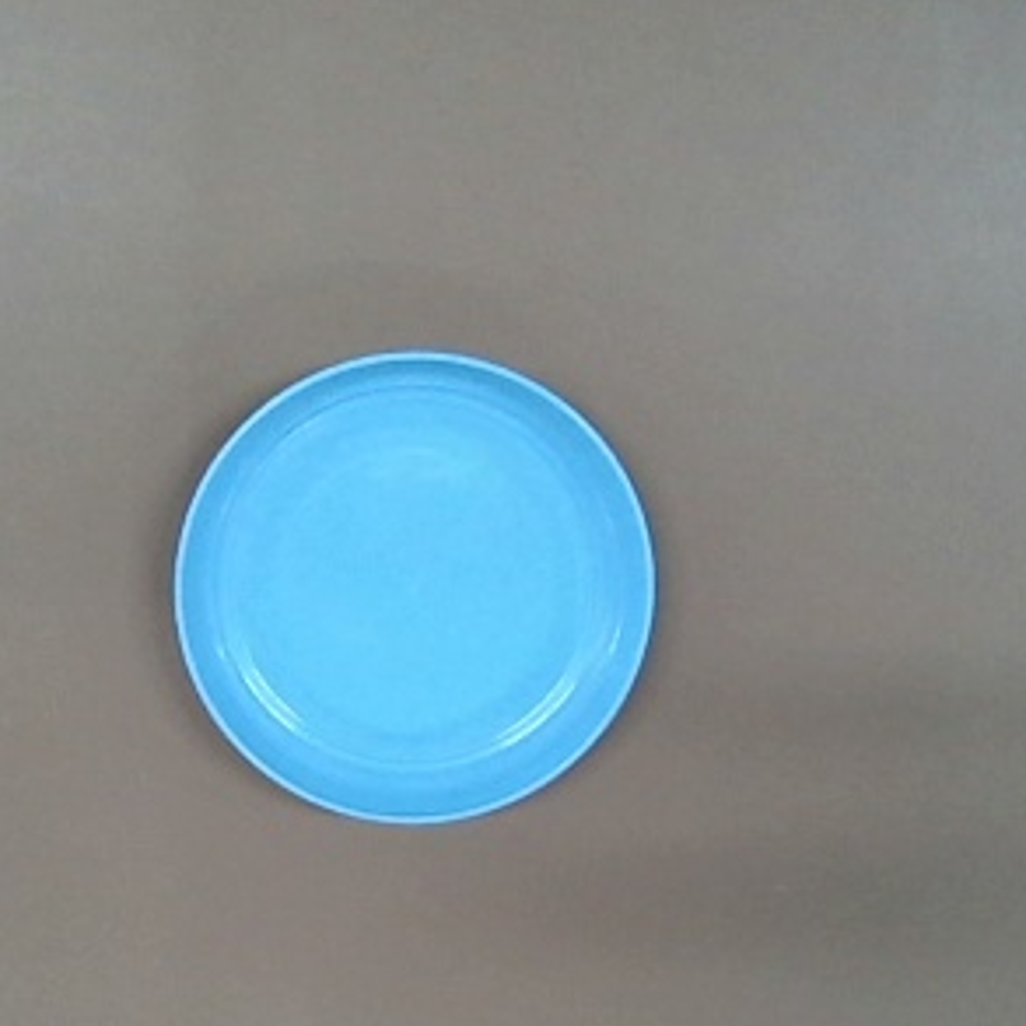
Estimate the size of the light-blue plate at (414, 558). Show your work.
True size: about 19.8 cm
Edges: (176, 588), (653, 588)
Apparent size = 653 - 176 = 477 px
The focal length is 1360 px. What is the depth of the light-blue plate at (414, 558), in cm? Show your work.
Depth = focal length * true size / apparent size = 1360 * 19.8 / 477 = 56.5 cm
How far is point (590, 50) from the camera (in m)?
0.531
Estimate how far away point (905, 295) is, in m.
0.557
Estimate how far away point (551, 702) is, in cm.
58.8
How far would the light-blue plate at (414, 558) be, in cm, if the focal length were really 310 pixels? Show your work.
Depth = focal length * true size / apparent size = 310 * 19.8 / 477 = 12.9 cm
